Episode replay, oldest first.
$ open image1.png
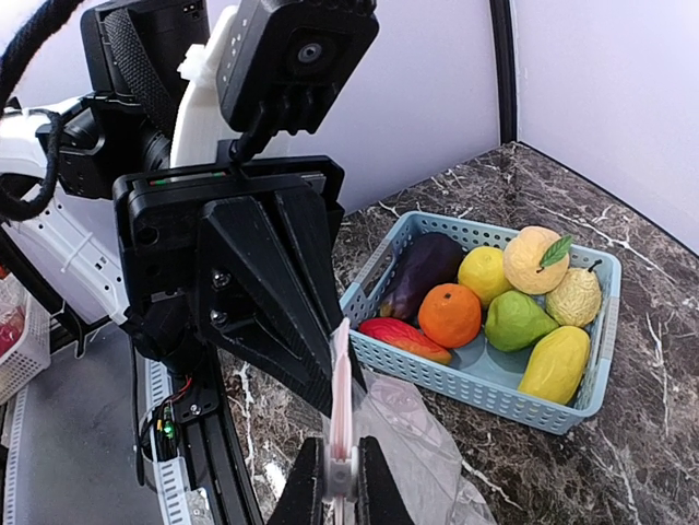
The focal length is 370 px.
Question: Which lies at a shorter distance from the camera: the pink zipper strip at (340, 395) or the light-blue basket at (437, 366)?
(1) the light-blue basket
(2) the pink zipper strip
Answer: 2

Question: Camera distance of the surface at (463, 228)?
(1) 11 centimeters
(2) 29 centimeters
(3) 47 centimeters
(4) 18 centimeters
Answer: 3

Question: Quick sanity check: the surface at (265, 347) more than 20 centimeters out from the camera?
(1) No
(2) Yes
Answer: 1

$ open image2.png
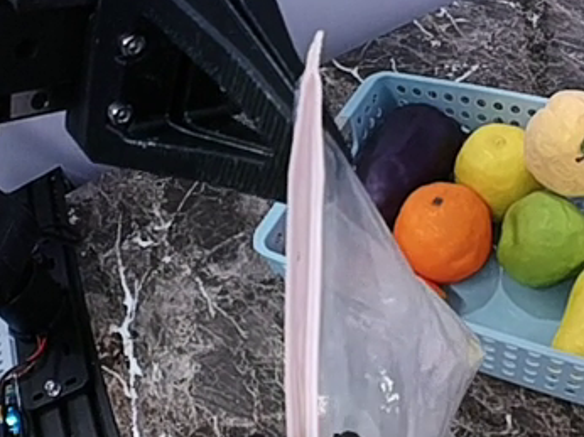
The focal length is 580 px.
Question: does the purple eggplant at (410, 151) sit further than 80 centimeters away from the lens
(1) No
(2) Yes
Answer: 1

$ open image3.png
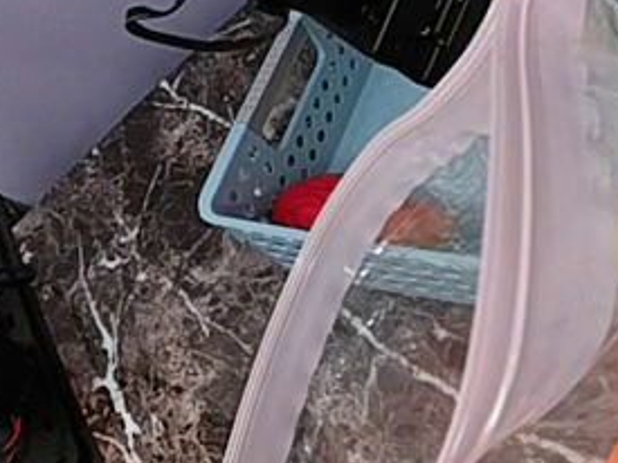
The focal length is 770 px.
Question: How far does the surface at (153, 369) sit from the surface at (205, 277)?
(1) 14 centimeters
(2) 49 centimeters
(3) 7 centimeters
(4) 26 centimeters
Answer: 3

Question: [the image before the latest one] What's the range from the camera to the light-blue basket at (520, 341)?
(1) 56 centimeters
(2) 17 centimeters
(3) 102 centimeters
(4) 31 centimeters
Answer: 4

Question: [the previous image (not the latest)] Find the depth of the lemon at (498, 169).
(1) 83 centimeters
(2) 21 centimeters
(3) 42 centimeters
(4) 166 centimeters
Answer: 3

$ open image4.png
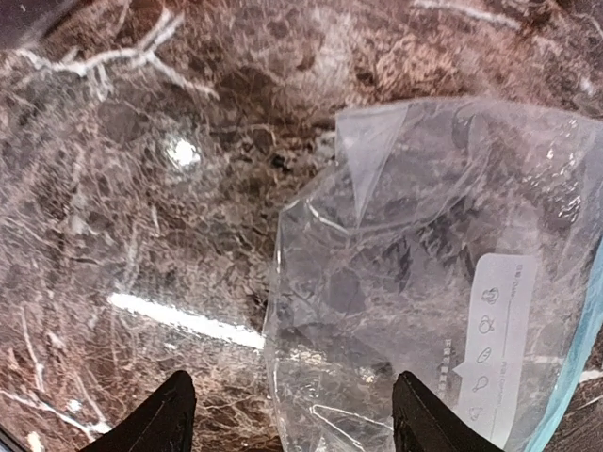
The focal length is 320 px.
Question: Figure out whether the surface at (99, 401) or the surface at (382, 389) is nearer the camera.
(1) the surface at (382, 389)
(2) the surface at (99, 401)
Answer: 1

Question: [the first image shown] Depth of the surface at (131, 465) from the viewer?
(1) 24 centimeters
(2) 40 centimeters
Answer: 2

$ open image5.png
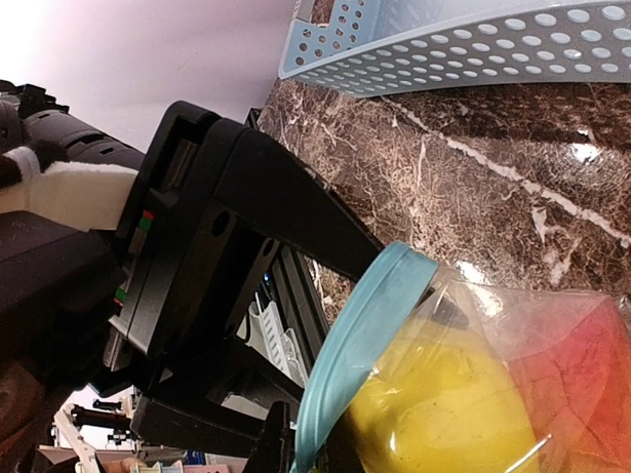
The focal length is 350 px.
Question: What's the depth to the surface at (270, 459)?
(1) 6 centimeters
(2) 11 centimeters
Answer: 1

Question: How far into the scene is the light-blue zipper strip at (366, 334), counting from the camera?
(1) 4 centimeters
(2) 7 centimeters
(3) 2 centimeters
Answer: 2

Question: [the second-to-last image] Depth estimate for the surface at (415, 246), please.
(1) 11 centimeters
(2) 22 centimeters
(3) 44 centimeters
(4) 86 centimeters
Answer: 1

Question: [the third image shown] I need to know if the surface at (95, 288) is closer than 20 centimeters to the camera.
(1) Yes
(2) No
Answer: 2

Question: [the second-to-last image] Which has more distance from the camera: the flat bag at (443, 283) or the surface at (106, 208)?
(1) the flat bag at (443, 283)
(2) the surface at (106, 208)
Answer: 2

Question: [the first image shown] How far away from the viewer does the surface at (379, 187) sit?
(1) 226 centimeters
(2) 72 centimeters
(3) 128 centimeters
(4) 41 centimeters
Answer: 2

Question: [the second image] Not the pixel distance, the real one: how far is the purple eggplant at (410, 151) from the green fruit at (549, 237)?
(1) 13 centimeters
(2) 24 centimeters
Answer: 1

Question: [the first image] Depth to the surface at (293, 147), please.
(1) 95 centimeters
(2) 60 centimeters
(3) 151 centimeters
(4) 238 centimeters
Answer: 2

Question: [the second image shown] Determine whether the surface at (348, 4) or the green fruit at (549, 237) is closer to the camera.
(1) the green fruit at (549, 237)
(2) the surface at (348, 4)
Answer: 1

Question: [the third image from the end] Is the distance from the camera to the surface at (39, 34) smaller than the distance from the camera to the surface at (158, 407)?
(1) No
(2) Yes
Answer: 1

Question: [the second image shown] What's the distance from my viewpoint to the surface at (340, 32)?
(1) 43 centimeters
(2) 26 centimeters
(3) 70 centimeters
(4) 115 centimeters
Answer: 3

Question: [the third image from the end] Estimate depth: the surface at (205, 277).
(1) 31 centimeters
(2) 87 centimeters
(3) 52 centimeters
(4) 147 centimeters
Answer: 3

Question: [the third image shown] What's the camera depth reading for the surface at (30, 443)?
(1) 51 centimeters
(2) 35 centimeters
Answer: 1

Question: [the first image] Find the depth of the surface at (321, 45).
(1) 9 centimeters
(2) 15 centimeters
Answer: 1

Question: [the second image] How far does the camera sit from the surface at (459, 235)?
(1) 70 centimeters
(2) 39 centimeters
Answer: 2

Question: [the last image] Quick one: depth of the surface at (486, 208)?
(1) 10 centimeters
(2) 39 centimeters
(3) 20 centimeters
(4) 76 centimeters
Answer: 3

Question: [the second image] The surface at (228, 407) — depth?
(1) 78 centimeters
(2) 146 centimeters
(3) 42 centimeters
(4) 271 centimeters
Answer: 3

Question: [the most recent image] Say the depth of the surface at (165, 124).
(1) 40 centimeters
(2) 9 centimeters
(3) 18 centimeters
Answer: 2

